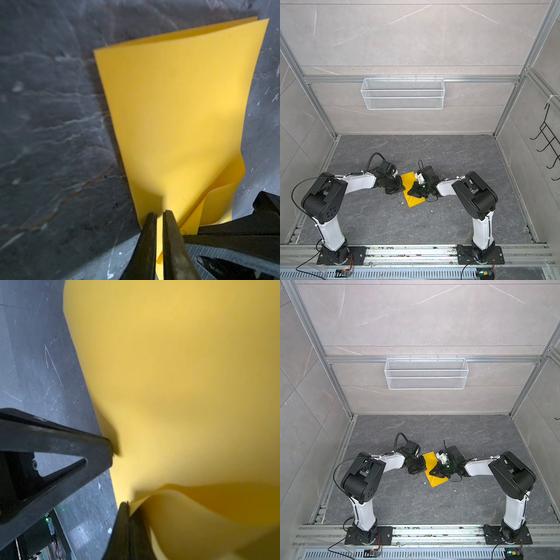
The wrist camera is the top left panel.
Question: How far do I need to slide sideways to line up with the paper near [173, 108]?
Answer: 0.8cm to the right

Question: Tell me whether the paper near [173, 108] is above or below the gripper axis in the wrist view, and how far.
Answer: 6.4cm up

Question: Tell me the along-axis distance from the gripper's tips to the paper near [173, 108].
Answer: 0.9cm

